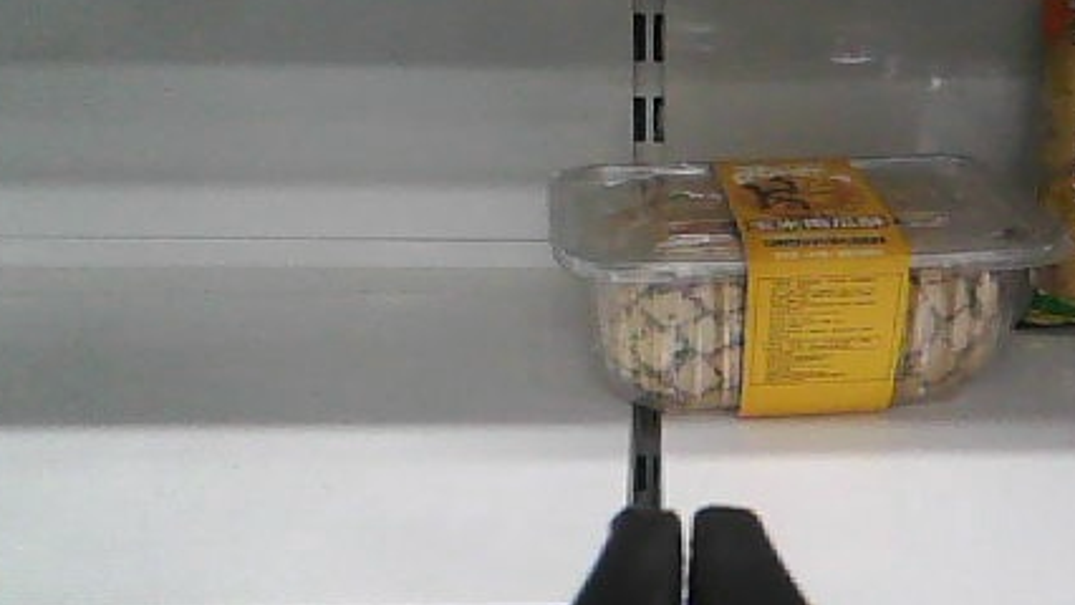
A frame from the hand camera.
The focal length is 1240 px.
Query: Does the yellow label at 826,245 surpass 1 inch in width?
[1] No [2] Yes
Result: 2
